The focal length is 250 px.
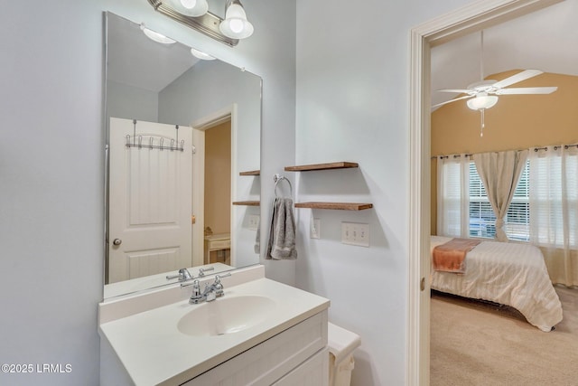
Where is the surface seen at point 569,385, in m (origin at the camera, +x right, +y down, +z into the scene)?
(1.95, 1.34, 1.75)

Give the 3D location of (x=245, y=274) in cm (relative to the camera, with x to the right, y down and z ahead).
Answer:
(-23, 42, 131)

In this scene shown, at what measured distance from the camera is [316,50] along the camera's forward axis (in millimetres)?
1554

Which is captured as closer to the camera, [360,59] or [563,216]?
[360,59]

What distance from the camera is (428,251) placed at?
1.18 m

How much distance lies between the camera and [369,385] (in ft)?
4.26

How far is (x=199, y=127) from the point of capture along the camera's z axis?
123 cm

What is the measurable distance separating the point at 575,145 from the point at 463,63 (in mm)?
2109

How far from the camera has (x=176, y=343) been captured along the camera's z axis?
763mm

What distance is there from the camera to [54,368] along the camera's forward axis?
81cm

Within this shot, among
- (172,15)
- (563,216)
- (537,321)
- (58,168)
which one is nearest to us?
(58,168)

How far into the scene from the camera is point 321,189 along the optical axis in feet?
4.97

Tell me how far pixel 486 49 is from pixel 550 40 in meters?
0.60

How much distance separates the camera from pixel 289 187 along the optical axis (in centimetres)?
162

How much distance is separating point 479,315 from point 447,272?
0.50 m

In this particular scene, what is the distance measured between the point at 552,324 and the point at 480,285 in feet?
1.95

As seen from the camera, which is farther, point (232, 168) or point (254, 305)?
point (232, 168)

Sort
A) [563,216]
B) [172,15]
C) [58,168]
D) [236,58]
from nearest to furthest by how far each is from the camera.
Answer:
[58,168] → [172,15] → [236,58] → [563,216]

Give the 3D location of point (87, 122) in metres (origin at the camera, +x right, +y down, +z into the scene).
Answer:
(-0.71, -0.25, 0.89)

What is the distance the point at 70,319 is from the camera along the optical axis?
84 cm

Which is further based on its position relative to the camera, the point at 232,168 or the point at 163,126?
the point at 232,168

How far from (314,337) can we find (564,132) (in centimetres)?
496

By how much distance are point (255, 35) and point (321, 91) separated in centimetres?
49
